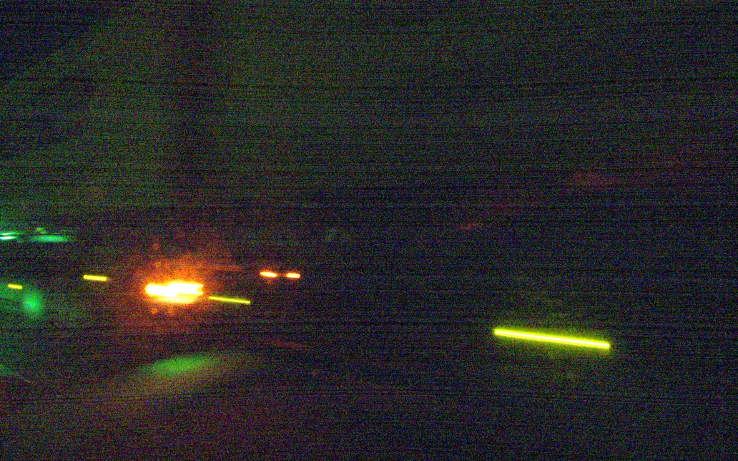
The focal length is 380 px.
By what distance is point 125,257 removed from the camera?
173 inches

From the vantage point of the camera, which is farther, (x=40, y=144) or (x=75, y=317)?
(x=40, y=144)

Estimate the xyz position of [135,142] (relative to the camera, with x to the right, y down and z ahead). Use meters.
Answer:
(-2.57, -1.00, 4.14)

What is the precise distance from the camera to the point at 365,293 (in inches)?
107

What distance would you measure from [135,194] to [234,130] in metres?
1.78

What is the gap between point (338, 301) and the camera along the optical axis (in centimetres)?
314

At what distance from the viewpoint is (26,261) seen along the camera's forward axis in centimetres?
626

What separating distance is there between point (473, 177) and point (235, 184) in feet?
6.63

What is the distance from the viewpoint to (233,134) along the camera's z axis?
3.40 metres

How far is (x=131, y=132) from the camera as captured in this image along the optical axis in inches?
164

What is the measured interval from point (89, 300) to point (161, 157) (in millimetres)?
2503

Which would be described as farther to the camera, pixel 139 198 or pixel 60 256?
pixel 60 256

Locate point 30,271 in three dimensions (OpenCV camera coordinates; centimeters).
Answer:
(-553, 54, 616)

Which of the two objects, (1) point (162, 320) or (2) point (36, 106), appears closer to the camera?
(1) point (162, 320)

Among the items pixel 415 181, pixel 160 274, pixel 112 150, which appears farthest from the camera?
pixel 112 150

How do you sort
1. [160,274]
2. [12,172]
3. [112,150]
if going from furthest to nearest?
1. [12,172]
2. [112,150]
3. [160,274]

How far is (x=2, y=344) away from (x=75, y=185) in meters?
2.53

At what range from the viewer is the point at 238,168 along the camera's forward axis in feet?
11.0

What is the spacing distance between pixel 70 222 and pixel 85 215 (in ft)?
1.45

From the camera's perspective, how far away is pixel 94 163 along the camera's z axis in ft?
15.3

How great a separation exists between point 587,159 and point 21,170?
7.82 metres

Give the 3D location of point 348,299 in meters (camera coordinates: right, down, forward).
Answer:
(-0.18, 0.50, 3.18)

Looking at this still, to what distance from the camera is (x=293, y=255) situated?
2.94 m
